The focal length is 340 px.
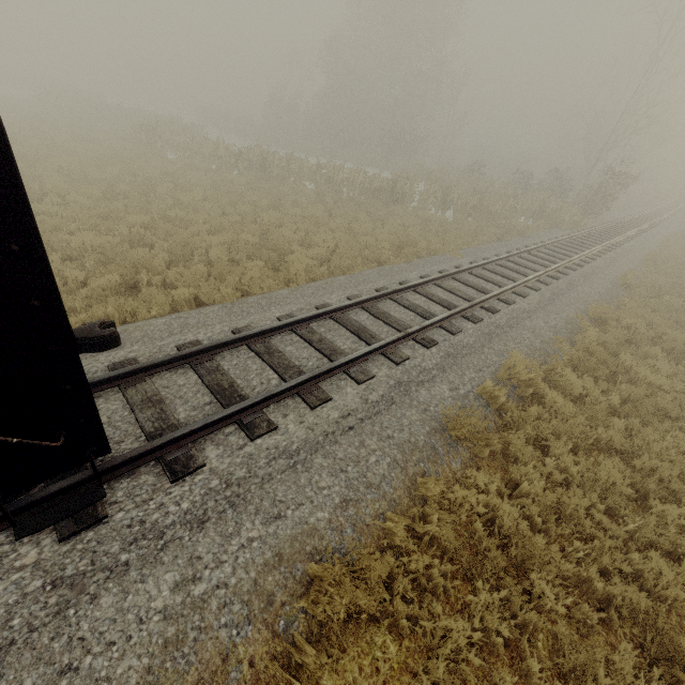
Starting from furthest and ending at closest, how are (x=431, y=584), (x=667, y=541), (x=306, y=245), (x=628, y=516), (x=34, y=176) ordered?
(x=34, y=176)
(x=306, y=245)
(x=628, y=516)
(x=667, y=541)
(x=431, y=584)

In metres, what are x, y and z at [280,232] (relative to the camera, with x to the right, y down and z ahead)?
(-2.21, -3.93, 12.27)

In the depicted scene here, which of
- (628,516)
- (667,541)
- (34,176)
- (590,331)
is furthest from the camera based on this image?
(34,176)

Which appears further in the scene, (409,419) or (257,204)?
(257,204)

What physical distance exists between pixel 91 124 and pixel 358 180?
23246mm

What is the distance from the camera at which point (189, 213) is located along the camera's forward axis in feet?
43.7

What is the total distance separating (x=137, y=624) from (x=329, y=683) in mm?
1864

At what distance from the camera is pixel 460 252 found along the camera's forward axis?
1438cm

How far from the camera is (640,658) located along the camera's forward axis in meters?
3.60

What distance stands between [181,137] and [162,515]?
90.2 ft

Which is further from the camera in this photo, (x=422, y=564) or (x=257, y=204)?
(x=257, y=204)

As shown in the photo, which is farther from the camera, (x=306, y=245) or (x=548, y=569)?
(x=306, y=245)

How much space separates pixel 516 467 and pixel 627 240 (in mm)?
22842

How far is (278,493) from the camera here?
13.8ft

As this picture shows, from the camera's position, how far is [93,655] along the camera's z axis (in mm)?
2809

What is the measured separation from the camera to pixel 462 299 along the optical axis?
31.7 ft

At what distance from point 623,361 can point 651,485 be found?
4.29 meters

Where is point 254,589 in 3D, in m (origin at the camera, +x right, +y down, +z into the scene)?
(-0.88, 2.45, 3.41)

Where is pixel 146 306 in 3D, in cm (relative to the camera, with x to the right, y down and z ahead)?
(-427, -78, 745)

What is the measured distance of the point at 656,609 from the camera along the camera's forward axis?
3994 mm

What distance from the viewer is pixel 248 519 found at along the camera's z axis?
3900mm

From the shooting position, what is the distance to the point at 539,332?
9031mm
